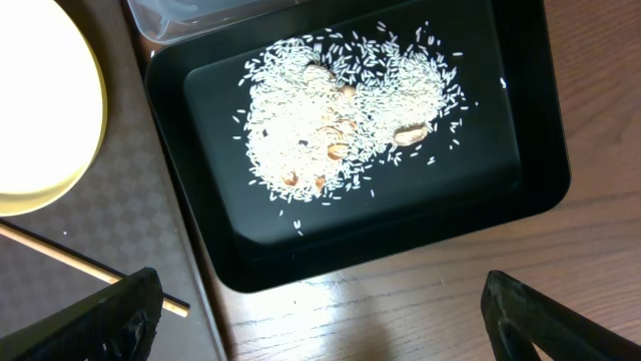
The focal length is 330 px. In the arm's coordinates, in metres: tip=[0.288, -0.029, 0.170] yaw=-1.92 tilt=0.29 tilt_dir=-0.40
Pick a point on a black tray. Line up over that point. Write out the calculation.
Black tray: at (495, 181)
Going straight down, the gripper lands at: (315, 191)
Gap right in the image ≈ 0.151 m
Gap up in the image ≈ 0.008 m
Image right, in the arm's axes = (cos(yaw), sin(yaw)) = (cos(-1.92), sin(-1.92)) = (-0.342, -0.940)
Image up, in the arm's axes = (-sin(yaw), cos(yaw)) = (0.940, -0.342)
Move = gap right * image right + gap up * image up = 0.151 * (-0.342, -0.940) + 0.008 * (0.940, -0.342) = (-0.044, -0.145) m
Target = tip + move = (0.288, -0.029) + (-0.044, -0.145) = (0.244, -0.174) m
Length of the move = sqrt((-0.044)^2 + (-0.145)^2) = 0.152 m
Lined up before the move (within 0.02 m)? 0.152 >= 0.02, so no
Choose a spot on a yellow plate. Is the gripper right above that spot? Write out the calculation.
Yellow plate: at (52, 83)
Going straight down, the gripper lands at: (315, 191)
Gap right in the image ≈ -0.208 m
Gap up in the image ≈ 0.086 m
Image right, in the arm's axes = (cos(yaw), sin(yaw)) = (cos(-1.92), sin(-1.92)) = (-0.342, -0.940)
Image up, in the arm's axes = (-sin(yaw), cos(yaw)) = (0.940, -0.342)
Move = gap right * image right + gap up * image up = -0.208 * (-0.342, -0.940) + 0.086 * (0.940, -0.342) = (0.152, 0.166) m
Target = tip + move = (0.288, -0.029) + (0.152, 0.166) = (0.440, 0.137) m
Length of the move = sqrt(0.152^2 + 0.166^2) = 0.225 m
Lined up (within 0.02 m)? 0.225 >= 0.02, so no
